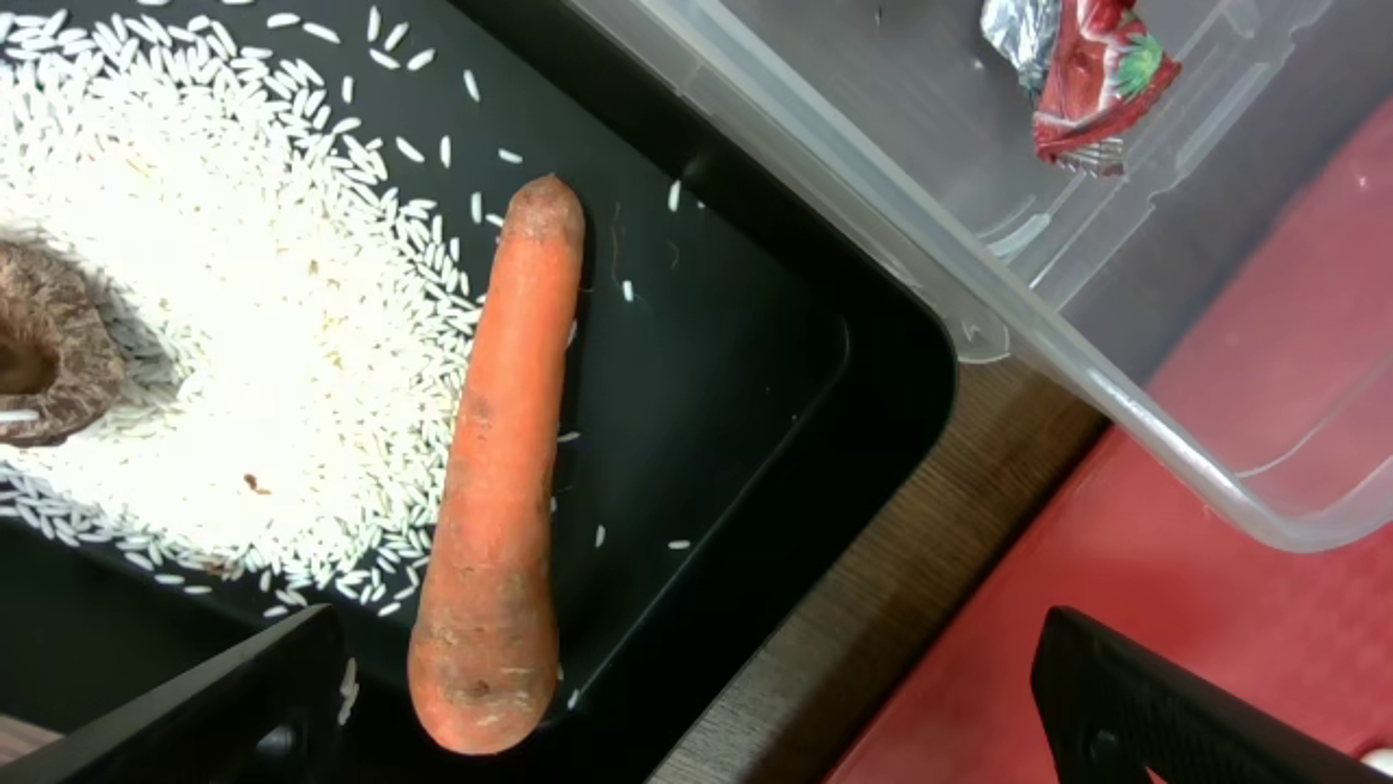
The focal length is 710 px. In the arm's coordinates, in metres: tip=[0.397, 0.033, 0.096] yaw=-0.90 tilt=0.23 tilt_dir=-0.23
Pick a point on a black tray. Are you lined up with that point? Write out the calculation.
Black tray: pixel (762, 380)
Spot straight below the gripper: (627, 400)
Error right in the image ~ 0.038 m
Error up in the image ~ 0.004 m
Image right, in the arm's axes = (cos(yaw), sin(yaw)) = (cos(-0.90), sin(-0.90)) = (0.622, -0.783)
Image up, in the arm's axes = (-sin(yaw), cos(yaw)) = (0.783, 0.622)
Move = error right * image right + error up * image up = 0.038 * (0.622, -0.783) + 0.004 * (0.783, 0.622) = (0.027, -0.027) m
New position = tip + move = (0.397, 0.033) + (0.027, -0.027) = (0.424, 0.006) m
Length of the move = sqrt(0.027**2 + (-0.027)**2) = 0.038 m
Lined up (within 0.02 m)? 0.038 >= 0.02, so no
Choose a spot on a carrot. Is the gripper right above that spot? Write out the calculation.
Carrot: pixel (482, 663)
Spot straight below the gripper: (627, 400)
Error right in the image ~ -0.039 m
Error up in the image ~ -0.054 m
Image right, in the arm's axes = (cos(yaw), sin(yaw)) = (cos(-0.90), sin(-0.90)) = (0.622, -0.783)
Image up, in the arm's axes = (-sin(yaw), cos(yaw)) = (0.783, 0.622)
Move = error right * image right + error up * image up = -0.039 * (0.622, -0.783) + (-0.054) * (0.783, 0.622) = (-0.067, -0.003) m
New position = tip + move = (0.397, 0.033) + (-0.067, -0.003) = (0.330, 0.030) m
Length of the move = sqrt((-0.067)**2 + (-0.003)**2) = 0.067 m
Lined up (within 0.02 m)? 0.067 >= 0.02, so no
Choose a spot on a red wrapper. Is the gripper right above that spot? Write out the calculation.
Red wrapper: pixel (1115, 72)
Spot straight below the gripper: (627, 400)
Error right in the image ~ 0.108 m
Error up in the image ~ 0.083 m
Image right, in the arm's axes = (cos(yaw), sin(yaw)) = (cos(-0.90), sin(-0.90)) = (0.622, -0.783)
Image up, in the arm's axes = (-sin(yaw), cos(yaw)) = (0.783, 0.622)
Move = error right * image right + error up * image up = 0.108 * (0.622, -0.783) + 0.083 * (0.783, 0.622) = (0.132, -0.033) m
New position = tip + move = (0.397, 0.033) + (0.132, -0.033) = (0.529, 0.000) m
Length of the move = sqrt(0.132**2 + (-0.033)**2) = 0.136 m
Lined up (within 0.02 m)? 0.136 >= 0.02, so no
